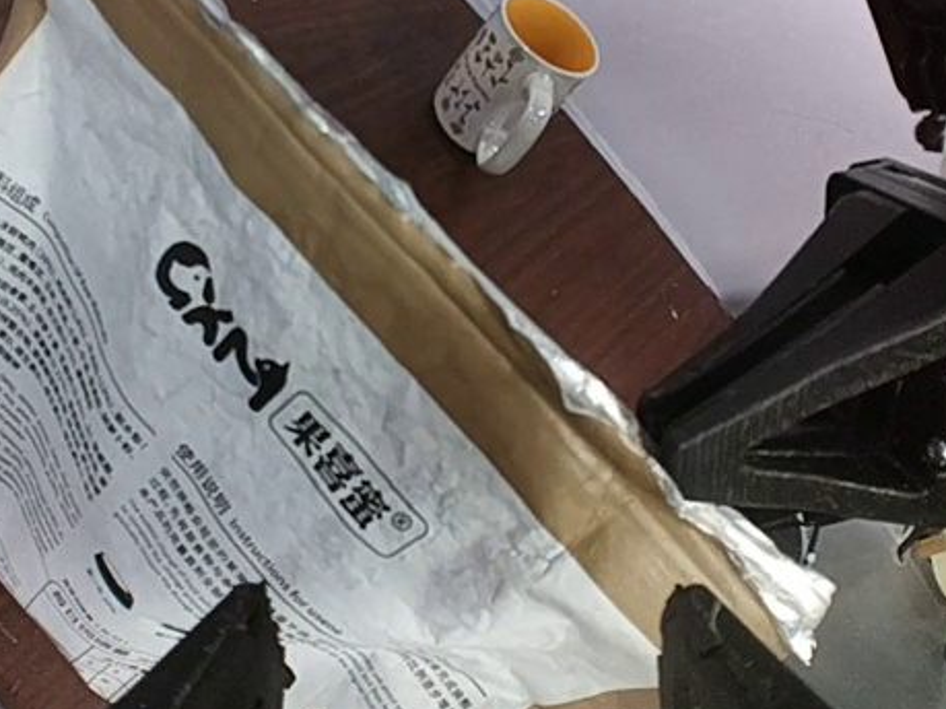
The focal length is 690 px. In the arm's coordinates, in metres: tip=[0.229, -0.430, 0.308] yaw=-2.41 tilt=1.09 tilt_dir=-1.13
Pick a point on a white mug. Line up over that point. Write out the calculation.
White mug: pixel (499, 97)
Going straight down, the gripper lands at: (319, 637)
Gap right in the image ≈ 0.133 m
Gap up in the image ≈ 0.375 m
Image right, in the arm's axes = (cos(yaw), sin(yaw)) = (cos(-2.41), sin(-2.41)) = (-0.744, -0.668)
Image up, in the arm's axes = (-sin(yaw), cos(yaw)) = (0.668, -0.744)
Move = gap right × image right + gap up × image up = 0.133 × (-0.744, -0.668) + 0.375 × (0.668, -0.744) = (0.152, -0.368) m
New position = tip + move = (0.229, -0.430) + (0.152, -0.368) = (0.381, -0.798) m
Distance to move = √(0.152² + (-0.368)²) = 0.398 m
Lined up before the move (within 0.02 m)? 0.398 ≥ 0.02, so no
